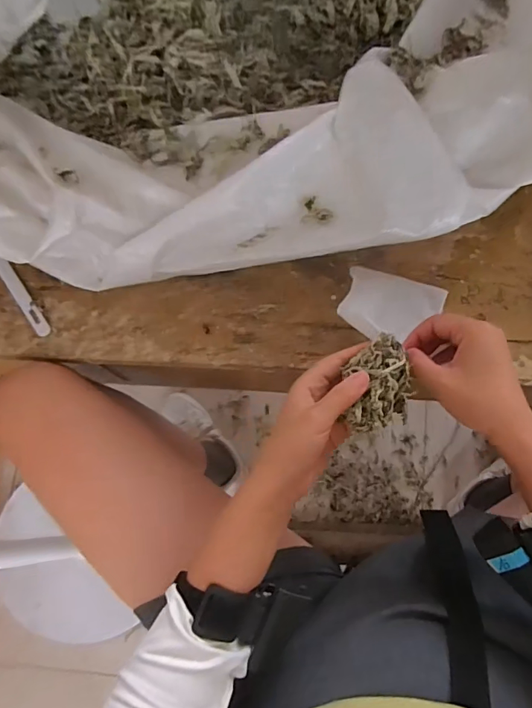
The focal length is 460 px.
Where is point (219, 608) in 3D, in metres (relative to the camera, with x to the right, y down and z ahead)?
(-0.032, 0.185, 0.305)

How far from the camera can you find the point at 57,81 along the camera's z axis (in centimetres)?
57.1

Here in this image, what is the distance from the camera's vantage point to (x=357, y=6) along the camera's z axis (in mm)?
507

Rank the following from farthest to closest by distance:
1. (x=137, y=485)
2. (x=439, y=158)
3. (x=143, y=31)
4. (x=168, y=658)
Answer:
(x=143, y=31), (x=137, y=485), (x=439, y=158), (x=168, y=658)

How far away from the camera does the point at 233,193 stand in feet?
1.437

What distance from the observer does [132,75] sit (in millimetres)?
519

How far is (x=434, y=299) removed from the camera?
43.6 centimetres

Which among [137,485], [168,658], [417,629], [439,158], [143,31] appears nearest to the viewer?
[168,658]

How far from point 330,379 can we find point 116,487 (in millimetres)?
235

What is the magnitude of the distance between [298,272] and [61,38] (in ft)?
1.212

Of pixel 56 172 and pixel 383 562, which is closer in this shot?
pixel 383 562

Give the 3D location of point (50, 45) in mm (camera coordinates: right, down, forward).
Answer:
(-222, -318, 601)

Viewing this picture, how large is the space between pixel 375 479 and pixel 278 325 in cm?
50.5

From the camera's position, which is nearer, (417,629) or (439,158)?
(417,629)

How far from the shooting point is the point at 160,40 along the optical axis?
0.530 metres

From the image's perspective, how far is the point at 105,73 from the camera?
0.525m

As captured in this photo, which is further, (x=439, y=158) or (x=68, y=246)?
(x=68, y=246)

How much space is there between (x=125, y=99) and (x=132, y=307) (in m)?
0.206

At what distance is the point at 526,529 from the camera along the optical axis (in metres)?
0.313

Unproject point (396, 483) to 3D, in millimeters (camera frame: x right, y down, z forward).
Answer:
(254, 257, 822)

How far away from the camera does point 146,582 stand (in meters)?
0.446

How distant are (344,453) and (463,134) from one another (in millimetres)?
576

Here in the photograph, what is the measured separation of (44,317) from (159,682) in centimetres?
35.1
